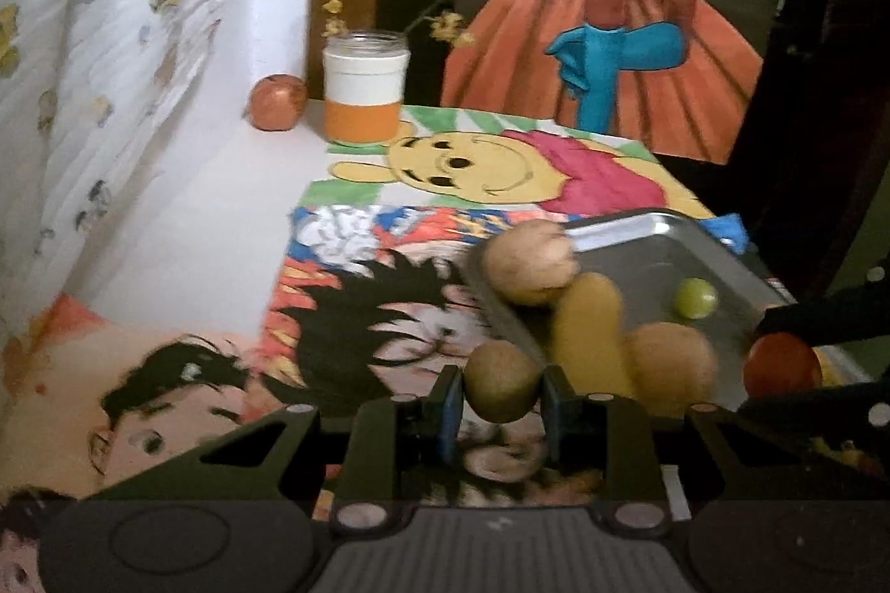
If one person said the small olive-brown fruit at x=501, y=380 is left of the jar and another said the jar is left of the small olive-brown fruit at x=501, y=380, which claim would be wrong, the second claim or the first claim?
the first claim
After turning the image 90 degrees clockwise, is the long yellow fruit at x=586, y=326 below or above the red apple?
below
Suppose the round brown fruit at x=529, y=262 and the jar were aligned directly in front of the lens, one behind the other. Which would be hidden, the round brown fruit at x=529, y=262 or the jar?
the jar
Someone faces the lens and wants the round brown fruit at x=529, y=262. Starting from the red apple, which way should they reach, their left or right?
left
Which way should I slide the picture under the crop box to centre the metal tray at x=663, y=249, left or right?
left
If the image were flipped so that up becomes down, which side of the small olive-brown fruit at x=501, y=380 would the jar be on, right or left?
left
